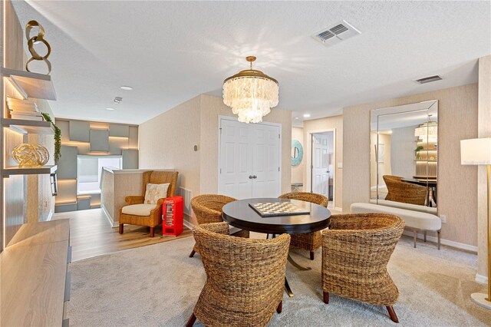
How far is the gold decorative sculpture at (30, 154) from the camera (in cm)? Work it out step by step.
Endpoints: (12, 155), (49, 155)
Actual size: about 24.0 cm
Size in the image = 49 - 12 = 37 px
Focal length: about 240 px
Distance from the camera = focal length * actual size / size in the image = 240 * 24.0 / 37 = 155.7 cm
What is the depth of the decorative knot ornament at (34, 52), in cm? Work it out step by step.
Endpoints: (29, 20), (30, 71)
Actual size: about 31.4 cm
Size in the image = sqrt((30 - 29)^2 + (71 - 20)^2) = 51 px
Distance from the camera = focal length * actual size / size in the image = 240 * 31.4 / 51 = 147.8 cm
